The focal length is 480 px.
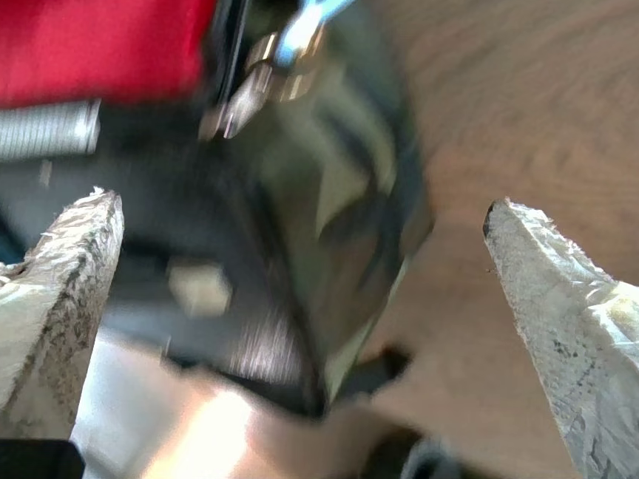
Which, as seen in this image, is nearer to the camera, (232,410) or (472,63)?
(472,63)

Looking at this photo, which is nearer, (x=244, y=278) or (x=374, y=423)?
(x=244, y=278)

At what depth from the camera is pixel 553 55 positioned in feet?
0.849

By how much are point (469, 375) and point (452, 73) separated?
0.914ft

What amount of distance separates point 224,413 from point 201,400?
4.7cm

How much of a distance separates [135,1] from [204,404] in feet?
2.437

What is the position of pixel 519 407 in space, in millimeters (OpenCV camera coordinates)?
(175, 149, 444)

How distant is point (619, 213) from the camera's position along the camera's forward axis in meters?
0.296

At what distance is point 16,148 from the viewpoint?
0.263 metres

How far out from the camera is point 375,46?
0.903ft

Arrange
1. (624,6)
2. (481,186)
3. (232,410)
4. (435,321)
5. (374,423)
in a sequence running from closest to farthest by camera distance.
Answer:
(624,6), (481,186), (435,321), (374,423), (232,410)

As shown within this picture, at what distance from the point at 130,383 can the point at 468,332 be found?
0.784m

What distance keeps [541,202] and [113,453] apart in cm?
174.7

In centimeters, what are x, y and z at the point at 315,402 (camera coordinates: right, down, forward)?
(-0.3, 8.8, 26.1)

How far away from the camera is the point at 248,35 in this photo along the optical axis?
7.88 inches

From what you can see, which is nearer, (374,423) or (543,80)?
(543,80)

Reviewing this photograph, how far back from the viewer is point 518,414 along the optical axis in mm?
452

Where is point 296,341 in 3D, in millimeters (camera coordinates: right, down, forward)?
(-12, 52, 242)

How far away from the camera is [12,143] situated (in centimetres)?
26.1

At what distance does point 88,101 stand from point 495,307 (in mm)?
318

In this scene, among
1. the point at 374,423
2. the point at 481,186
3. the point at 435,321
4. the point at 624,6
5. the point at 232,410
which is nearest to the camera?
the point at 624,6

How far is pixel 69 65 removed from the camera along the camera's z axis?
23.4 cm

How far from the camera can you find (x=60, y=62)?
237 millimetres
